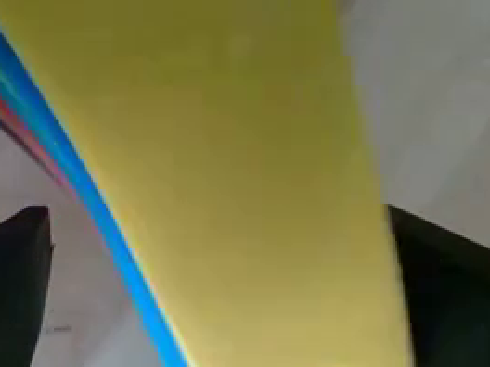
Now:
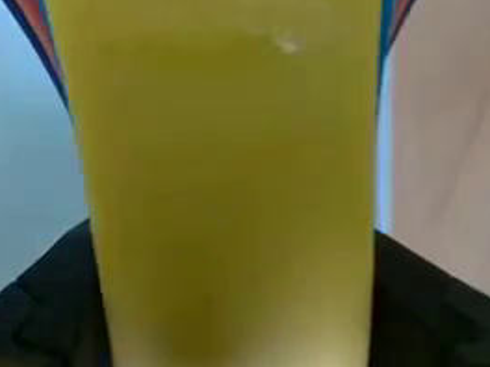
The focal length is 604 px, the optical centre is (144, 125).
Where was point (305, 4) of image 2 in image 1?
moved
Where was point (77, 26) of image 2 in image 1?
moved
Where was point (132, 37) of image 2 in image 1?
moved
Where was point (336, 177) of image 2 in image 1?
moved
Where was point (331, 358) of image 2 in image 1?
moved
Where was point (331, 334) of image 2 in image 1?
moved
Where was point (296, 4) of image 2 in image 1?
moved
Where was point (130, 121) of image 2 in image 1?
moved
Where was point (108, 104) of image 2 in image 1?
moved
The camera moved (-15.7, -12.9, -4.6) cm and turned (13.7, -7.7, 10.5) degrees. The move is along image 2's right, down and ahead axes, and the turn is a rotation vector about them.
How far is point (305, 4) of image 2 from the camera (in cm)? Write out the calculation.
In image 1: it moved, so can't triangulate
Depth ~ 6.2 cm
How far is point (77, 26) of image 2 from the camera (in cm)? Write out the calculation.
In image 1: it moved, so can't triangulate
Depth ~ 6.7 cm
